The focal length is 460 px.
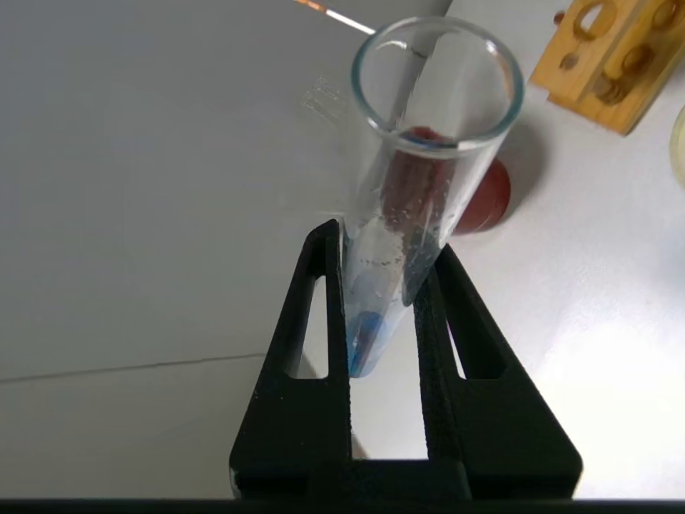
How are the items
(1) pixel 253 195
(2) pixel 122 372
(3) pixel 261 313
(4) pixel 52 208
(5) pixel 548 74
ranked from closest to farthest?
(5) pixel 548 74
(4) pixel 52 208
(1) pixel 253 195
(2) pixel 122 372
(3) pixel 261 313

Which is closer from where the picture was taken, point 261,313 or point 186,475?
point 261,313

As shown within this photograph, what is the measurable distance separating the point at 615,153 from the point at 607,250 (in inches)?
2.73

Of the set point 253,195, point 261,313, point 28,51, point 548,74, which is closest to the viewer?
point 548,74

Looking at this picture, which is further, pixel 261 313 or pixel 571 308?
pixel 261 313

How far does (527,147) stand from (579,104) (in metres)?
0.054

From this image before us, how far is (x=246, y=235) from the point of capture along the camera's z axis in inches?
19.55

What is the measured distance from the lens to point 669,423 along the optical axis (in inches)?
11.64

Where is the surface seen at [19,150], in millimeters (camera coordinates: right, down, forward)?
(-244, -80, 339)

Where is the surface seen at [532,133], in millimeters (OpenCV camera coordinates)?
(155, -101, 377)

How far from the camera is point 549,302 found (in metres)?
0.362

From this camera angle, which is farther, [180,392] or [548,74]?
[180,392]

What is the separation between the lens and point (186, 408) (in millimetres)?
610

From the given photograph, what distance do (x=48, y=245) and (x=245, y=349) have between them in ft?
0.918

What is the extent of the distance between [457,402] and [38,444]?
59.9cm

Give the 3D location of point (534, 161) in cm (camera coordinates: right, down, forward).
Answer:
(15.6, -7.7, 37.5)

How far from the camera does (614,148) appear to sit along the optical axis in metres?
0.330

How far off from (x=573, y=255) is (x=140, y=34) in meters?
0.365

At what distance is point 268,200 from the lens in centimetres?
48.5

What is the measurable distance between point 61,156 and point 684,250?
45.1 cm

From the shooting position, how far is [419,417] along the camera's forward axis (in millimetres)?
460

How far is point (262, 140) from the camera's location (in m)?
0.439

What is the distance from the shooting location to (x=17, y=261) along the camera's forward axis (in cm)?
38.5
